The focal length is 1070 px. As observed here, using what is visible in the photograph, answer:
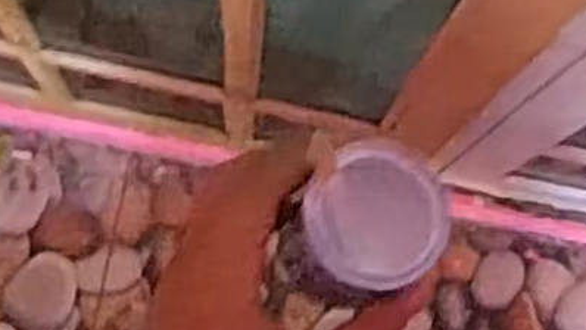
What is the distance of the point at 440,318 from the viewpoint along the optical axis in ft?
4.860

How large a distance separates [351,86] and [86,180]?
0.388 m

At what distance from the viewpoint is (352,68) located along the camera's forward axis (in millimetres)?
1449

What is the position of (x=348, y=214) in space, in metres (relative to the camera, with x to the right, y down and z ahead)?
(0.022, 0.020, 0.431)

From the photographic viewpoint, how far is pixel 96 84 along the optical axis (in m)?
1.416

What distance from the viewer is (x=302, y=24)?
1447mm

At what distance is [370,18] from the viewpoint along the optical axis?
1.408 meters

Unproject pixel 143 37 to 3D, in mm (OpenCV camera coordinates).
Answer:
(-207, -177, 1530)

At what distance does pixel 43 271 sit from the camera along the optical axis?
149.5cm

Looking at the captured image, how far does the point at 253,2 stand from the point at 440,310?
821mm

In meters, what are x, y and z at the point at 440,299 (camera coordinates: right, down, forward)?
(0.208, 0.189, 1.483)

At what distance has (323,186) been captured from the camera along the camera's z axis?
398 mm

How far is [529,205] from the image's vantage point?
1.338 m

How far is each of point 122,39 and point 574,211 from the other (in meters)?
0.672

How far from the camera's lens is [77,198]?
4.921 feet

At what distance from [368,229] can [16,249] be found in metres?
1.128

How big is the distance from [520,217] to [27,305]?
0.681 meters
